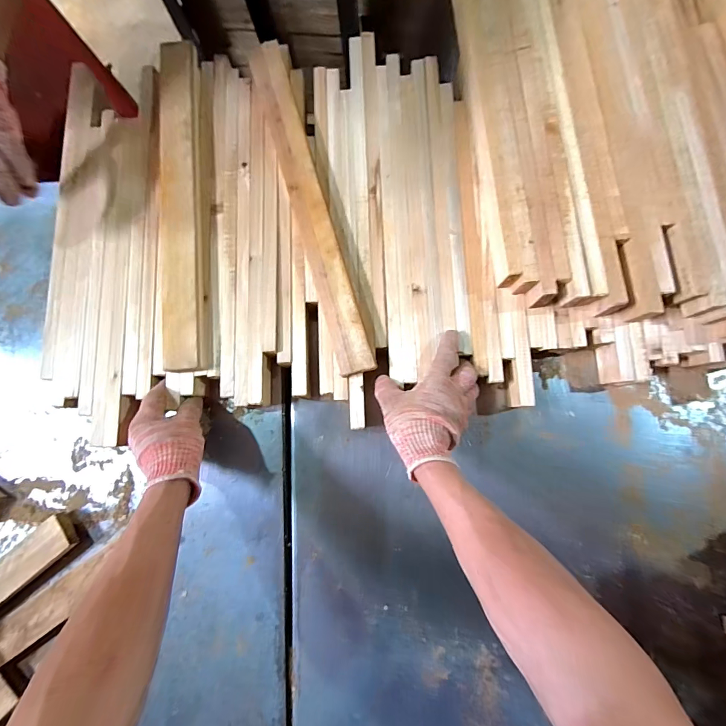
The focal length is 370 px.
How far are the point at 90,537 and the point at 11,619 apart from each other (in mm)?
122

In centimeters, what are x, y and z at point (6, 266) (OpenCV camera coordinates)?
(-57.1, -15.4, 58.9)

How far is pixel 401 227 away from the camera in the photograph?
52.4 centimetres

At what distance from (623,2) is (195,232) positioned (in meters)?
0.672

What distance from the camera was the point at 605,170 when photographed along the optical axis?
18.63 inches

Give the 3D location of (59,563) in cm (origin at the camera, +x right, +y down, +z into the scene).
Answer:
(-41.0, 27.1, 49.7)

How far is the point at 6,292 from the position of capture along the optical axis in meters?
0.571

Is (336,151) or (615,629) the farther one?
(336,151)

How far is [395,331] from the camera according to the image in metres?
0.503

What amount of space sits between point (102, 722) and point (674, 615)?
621 millimetres

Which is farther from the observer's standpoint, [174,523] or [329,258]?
[329,258]

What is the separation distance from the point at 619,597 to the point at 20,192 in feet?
3.063

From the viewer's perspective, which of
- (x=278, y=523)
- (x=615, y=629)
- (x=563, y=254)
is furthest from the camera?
(x=278, y=523)

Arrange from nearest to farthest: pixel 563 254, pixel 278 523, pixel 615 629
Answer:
pixel 615 629
pixel 563 254
pixel 278 523

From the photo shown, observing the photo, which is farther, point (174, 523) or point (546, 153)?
point (546, 153)

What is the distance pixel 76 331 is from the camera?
51.1 centimetres

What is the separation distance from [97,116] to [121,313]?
1.058 ft

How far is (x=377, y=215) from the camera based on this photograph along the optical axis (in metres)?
0.528

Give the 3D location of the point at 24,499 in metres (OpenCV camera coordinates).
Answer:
(-0.480, 0.194, 0.523)

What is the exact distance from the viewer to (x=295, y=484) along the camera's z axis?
20.50 inches

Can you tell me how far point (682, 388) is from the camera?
0.519m

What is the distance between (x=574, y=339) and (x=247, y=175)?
0.515 m

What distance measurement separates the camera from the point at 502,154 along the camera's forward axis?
48.1 centimetres
